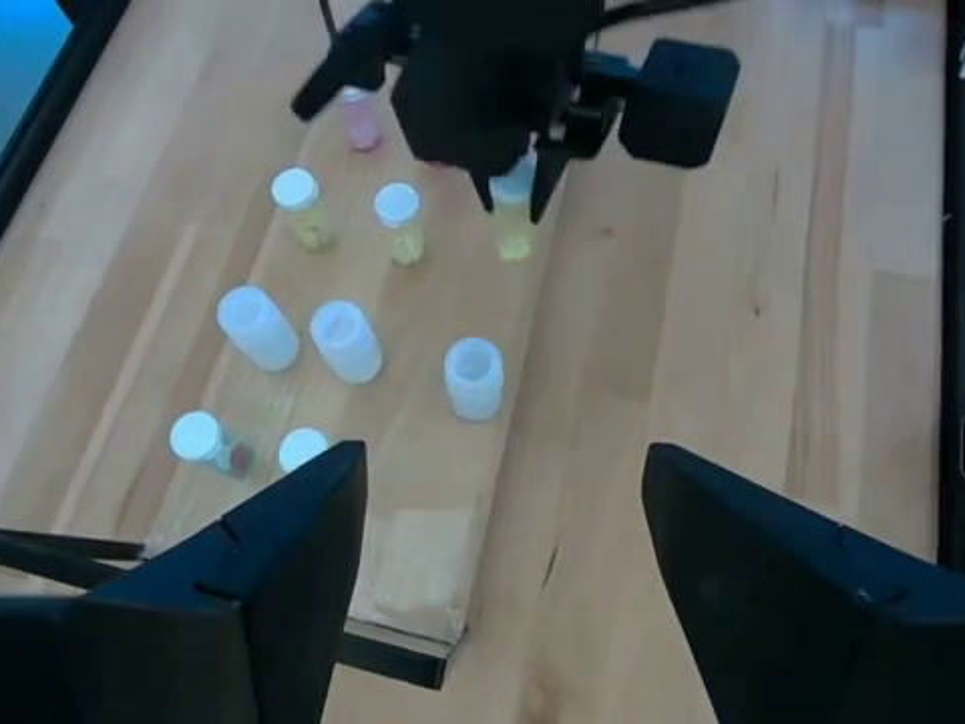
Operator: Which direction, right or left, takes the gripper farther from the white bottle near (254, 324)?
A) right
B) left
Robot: A
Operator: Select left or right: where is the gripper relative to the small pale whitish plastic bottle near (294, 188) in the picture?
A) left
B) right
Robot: B
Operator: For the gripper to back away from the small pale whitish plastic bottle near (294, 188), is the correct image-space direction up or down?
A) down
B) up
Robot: A
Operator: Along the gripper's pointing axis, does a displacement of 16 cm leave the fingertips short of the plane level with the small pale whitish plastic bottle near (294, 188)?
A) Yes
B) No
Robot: A
